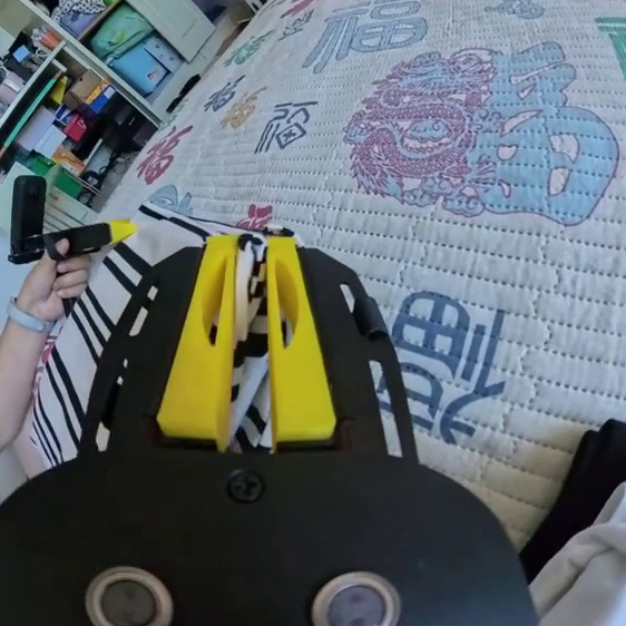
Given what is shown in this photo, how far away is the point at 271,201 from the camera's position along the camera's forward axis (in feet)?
0.754

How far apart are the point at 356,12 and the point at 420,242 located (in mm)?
330

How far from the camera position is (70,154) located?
139.8cm

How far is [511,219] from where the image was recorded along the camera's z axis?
0.143m

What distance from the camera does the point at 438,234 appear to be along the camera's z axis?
162 mm

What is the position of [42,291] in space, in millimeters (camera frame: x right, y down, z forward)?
(-309, -10, 274)

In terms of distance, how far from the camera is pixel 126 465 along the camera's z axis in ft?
0.158

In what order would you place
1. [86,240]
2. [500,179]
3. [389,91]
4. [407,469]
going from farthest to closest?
[86,240] → [389,91] → [500,179] → [407,469]

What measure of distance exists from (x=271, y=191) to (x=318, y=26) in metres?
0.273

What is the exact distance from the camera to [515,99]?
0.152 meters

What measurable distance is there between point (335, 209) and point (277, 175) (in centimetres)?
7.0

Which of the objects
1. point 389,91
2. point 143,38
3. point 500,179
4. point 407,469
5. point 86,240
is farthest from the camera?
point 143,38

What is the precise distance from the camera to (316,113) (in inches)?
9.33

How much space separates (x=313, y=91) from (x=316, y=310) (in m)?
0.260

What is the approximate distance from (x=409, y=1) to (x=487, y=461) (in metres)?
0.418

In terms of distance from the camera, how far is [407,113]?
0.626ft

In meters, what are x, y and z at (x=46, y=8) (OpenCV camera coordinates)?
(-1.442, -1.655, 0.722)

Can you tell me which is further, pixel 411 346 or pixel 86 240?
pixel 86 240

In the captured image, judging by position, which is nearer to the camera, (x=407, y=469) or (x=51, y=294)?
(x=407, y=469)

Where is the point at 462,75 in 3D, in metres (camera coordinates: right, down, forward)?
(0.122, -0.164, 0.177)

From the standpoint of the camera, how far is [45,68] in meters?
0.894

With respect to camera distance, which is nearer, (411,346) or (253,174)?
(411,346)

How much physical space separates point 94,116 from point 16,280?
143.9cm
